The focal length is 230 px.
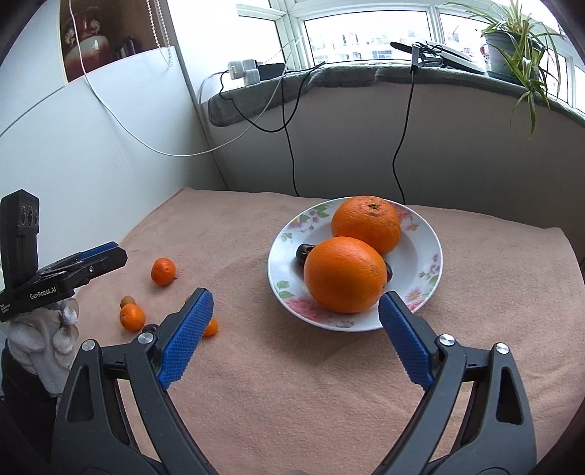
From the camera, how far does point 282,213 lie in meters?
0.351

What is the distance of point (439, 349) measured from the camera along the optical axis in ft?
0.198

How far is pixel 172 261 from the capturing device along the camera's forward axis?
32.5 cm

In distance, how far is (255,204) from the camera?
387 mm

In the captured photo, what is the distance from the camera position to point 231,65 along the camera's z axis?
0.417 metres

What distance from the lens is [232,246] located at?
0.319m

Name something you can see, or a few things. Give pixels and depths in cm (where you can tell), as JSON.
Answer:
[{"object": "pink cloth", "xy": [310, 384], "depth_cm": 15.5}, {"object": "potted plant", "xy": [512, 44]}, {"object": "floral plate", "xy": [424, 252], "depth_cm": 20.4}]

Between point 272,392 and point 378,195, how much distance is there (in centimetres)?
41.9

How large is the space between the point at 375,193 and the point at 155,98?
0.569 m

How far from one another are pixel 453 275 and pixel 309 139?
37.2 cm

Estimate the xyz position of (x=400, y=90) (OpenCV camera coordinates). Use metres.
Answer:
(0.185, -0.243, 0.304)

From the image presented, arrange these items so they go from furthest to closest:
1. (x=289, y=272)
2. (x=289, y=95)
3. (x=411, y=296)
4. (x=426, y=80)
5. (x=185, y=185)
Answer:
(x=185, y=185), (x=289, y=95), (x=426, y=80), (x=289, y=272), (x=411, y=296)

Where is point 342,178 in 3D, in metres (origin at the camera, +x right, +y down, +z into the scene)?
(0.105, -0.112, 0.470)

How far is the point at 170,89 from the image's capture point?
1.416ft

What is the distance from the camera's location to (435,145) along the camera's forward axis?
33.4 centimetres

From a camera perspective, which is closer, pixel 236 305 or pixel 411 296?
pixel 411 296

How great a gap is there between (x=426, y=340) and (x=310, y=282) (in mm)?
124

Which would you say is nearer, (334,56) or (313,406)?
(313,406)
